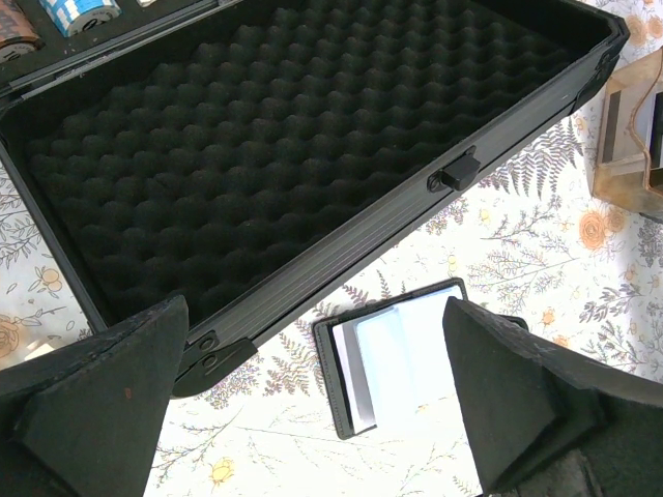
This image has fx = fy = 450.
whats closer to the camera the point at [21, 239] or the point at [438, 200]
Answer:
the point at [438, 200]
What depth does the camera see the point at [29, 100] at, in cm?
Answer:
26 cm
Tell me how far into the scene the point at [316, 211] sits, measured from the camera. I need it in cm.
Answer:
22 cm
